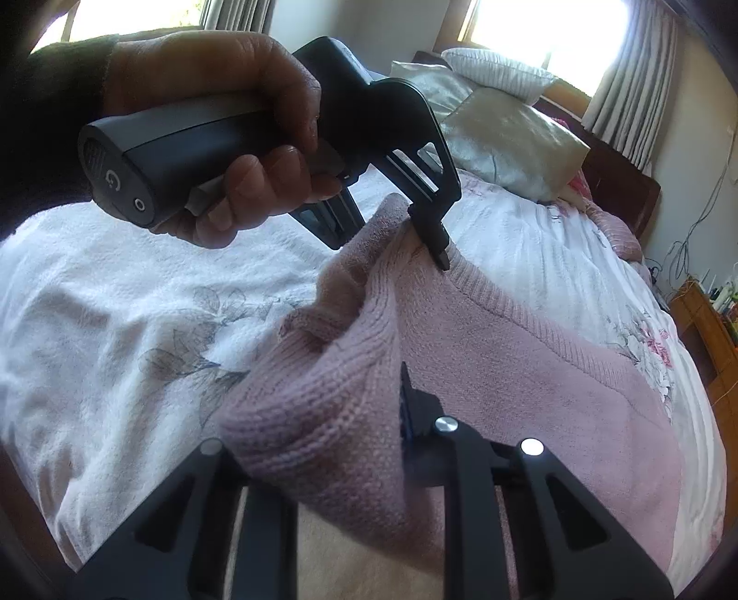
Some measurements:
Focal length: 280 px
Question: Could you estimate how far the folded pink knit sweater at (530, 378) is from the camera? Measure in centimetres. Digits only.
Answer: 19.0

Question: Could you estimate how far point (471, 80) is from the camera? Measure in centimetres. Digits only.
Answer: 70.0

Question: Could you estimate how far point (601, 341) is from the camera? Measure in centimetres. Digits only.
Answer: 29.1

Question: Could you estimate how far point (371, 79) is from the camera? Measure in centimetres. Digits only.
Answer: 11.8

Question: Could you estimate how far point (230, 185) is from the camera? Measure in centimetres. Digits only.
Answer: 8.0

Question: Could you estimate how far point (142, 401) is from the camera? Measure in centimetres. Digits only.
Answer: 12.7

